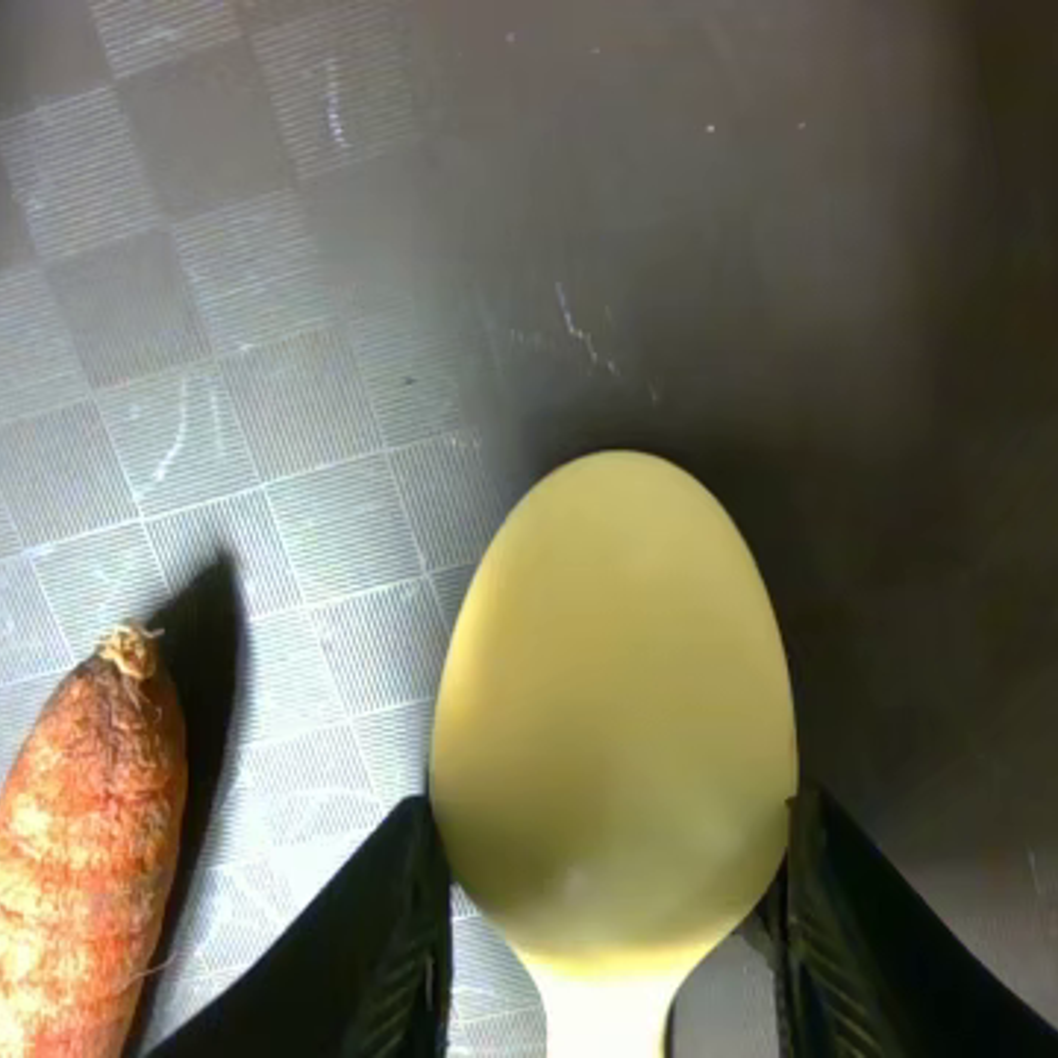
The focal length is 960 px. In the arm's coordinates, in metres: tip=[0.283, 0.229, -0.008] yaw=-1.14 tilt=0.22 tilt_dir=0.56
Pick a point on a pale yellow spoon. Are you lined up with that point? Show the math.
Pale yellow spoon: pixel (612, 706)
Spot straight below the gripper: (588, 874)
Error right in the picture ≈ 0.002 m
Error up in the picture ≈ 0.021 m
Picture right, in the arm's axes = (cos(yaw), sin(yaw)) = (cos(-1.14), sin(-1.14)) = (0.418, -0.909)
Picture up, in the arm's axes = (-sin(yaw), cos(yaw)) = (0.909, 0.418)
Move = error right · picture right + error up · picture up = 0.002 · (0.418, -0.909) + 0.021 · (0.909, 0.418) = (0.020, 0.007) m
Goal = tip + move = (0.283, 0.229) + (0.020, 0.007) = (0.303, 0.236) m
Distance to move = √(0.020² + 0.007²) = 0.021 m
Lined up (within 0.02 m)? 0.021 ≥ 0.02, so no
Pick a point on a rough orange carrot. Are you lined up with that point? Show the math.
Rough orange carrot: pixel (57, 862)
Spot straight below the gripper: (588, 874)
Error right in the picture ≈ -0.045 m
Error up in the picture ≈ 0.010 m
Picture right, in the arm's axes = (cos(yaw), sin(yaw)) = (cos(-1.14), sin(-1.14)) = (0.418, -0.909)
Picture up, in the arm's axes = (-sin(yaw), cos(yaw)) = (0.909, 0.418)
Move = error right · picture right + error up · picture up = -0.045 · (0.418, -0.909) + 0.010 · (0.909, 0.418) = (-0.010, 0.045) m
Goal = tip + move = (0.283, 0.229) + (-0.010, 0.045) = (0.273, 0.274) m
Distance to move = √((-0.010)² + 0.045²) = 0.046 m
Lined up (within 0.02 m)? 0.046 ≥ 0.02, so no
